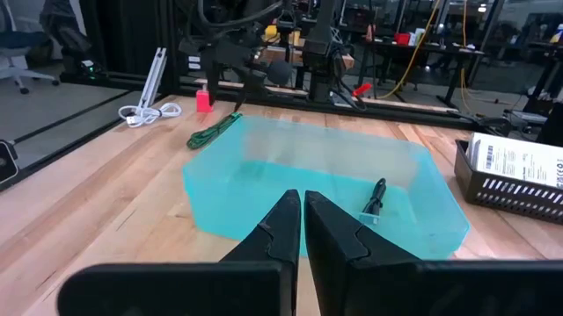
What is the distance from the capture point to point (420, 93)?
151.04 inches

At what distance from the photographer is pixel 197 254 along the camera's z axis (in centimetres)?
26.1

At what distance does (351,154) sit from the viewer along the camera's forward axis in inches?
16.08

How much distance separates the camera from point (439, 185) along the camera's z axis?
0.29 m

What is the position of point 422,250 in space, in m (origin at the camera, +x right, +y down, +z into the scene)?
(0.120, 0.080, 0.240)

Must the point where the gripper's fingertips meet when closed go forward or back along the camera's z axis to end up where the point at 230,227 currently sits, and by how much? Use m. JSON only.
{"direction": "forward", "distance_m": 0.170}

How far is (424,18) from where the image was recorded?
3557 millimetres

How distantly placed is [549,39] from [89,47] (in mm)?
4648

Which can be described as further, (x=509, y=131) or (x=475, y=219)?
(x=509, y=131)

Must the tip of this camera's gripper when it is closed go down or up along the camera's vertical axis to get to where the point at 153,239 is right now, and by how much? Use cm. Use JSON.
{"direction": "down", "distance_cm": 6.1}

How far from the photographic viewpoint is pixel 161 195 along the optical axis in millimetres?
336

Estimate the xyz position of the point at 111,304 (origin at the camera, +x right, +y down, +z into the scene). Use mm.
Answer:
(-21, 18, 35)

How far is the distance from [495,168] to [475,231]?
105 mm

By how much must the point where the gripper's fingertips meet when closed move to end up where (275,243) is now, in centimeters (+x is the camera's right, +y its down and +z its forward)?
(-1.2, 0.2, -4.3)

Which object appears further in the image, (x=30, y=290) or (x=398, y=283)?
(x=30, y=290)

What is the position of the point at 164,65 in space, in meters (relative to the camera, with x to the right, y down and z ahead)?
(-0.259, -0.203, 0.638)

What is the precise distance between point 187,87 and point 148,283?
71.8 centimetres

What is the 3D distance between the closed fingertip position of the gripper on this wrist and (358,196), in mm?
282

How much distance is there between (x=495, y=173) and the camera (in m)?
0.35

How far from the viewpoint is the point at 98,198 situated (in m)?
0.32

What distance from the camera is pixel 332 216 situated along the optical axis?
8.2 centimetres

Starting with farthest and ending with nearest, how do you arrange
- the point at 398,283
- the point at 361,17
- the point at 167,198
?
the point at 361,17 → the point at 167,198 → the point at 398,283

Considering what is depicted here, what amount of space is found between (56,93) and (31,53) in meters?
0.89

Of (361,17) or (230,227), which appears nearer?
(230,227)

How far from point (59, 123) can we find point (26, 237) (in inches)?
106.27

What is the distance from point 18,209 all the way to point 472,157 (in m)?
0.55

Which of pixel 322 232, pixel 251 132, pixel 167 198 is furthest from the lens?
pixel 251 132
